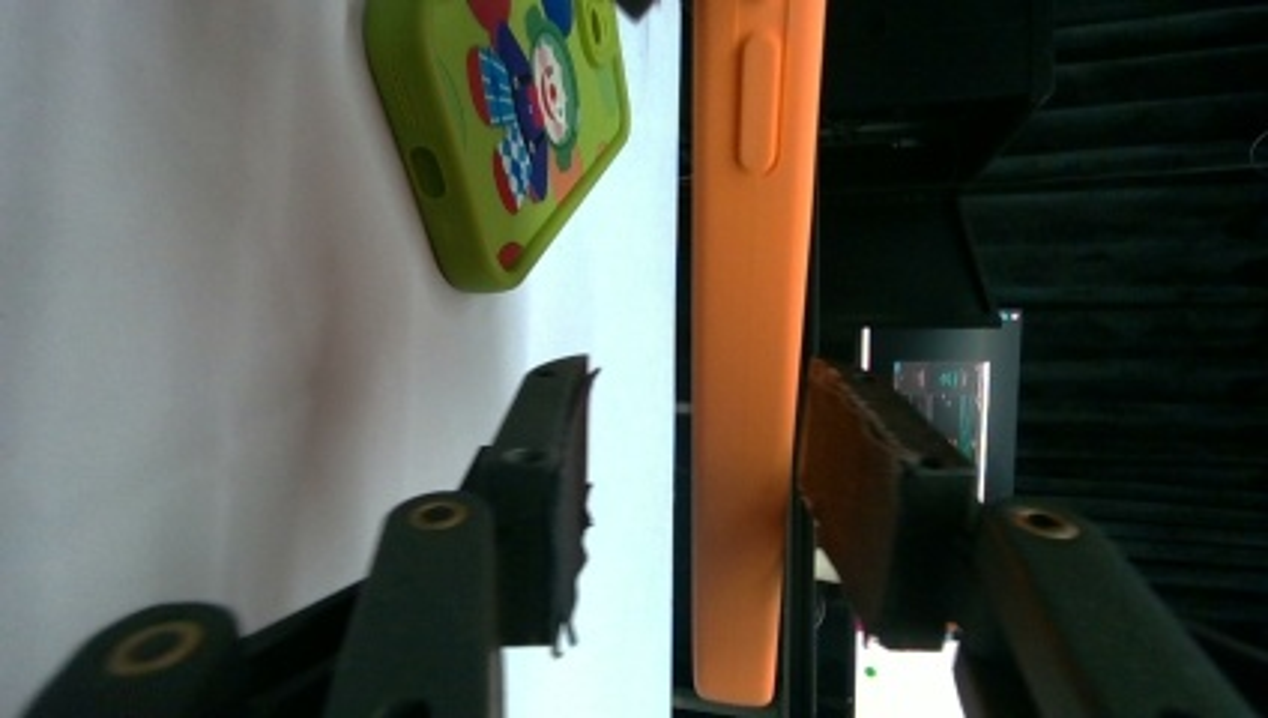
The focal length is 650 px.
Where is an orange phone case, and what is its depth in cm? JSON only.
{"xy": [758, 37], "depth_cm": 7.8}
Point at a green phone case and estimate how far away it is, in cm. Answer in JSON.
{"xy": [500, 70], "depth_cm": 17.0}
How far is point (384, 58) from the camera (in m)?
0.13
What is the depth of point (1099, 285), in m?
1.81
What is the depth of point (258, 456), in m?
0.11
